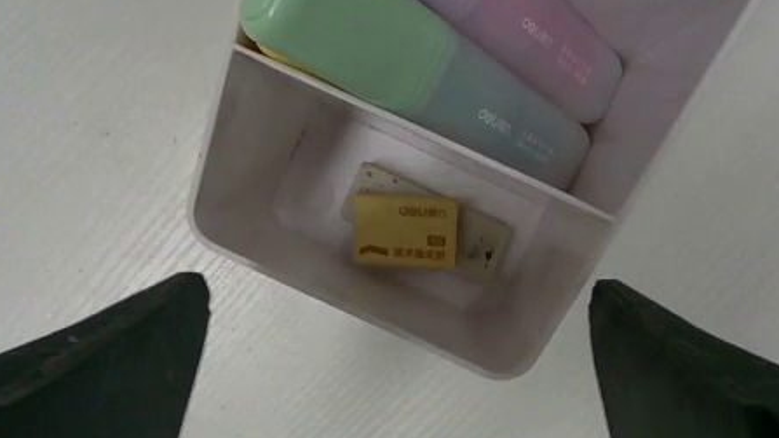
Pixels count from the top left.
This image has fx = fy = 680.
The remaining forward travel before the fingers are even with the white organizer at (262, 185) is 6cm.
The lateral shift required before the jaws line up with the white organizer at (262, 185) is 4cm left.
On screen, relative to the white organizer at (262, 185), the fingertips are lower.
